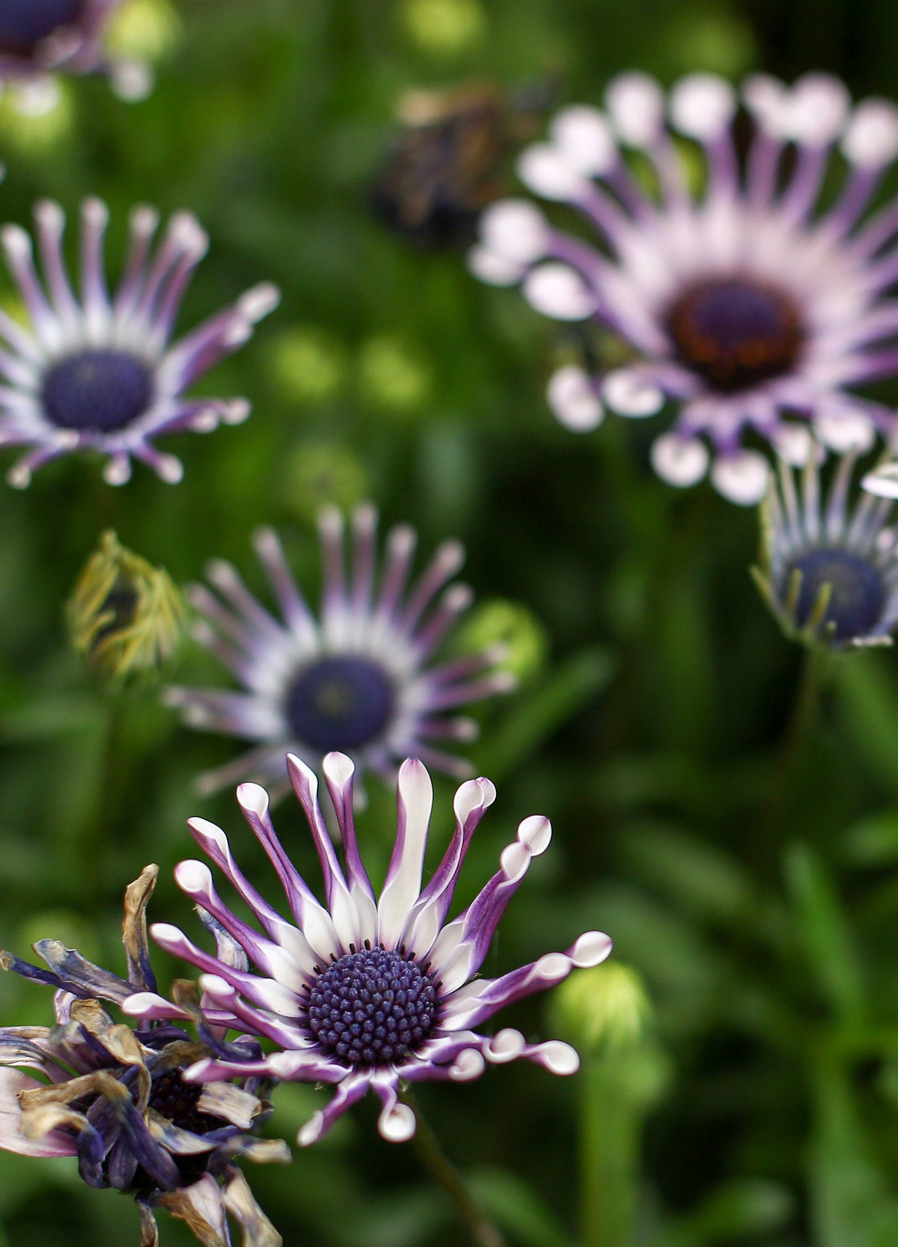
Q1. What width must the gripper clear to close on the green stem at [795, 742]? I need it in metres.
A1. 0.003 m wide.

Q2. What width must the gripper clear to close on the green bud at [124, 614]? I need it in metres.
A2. 0.014 m wide.

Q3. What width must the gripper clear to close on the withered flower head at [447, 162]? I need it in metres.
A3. 0.028 m wide.

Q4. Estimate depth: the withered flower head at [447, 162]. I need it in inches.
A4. It's roughly 12.9 in from the lens.

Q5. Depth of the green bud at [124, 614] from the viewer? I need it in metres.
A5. The camera is 0.248 m from the green bud at [124, 614].

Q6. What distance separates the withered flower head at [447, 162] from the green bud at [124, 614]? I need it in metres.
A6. approx 0.114 m

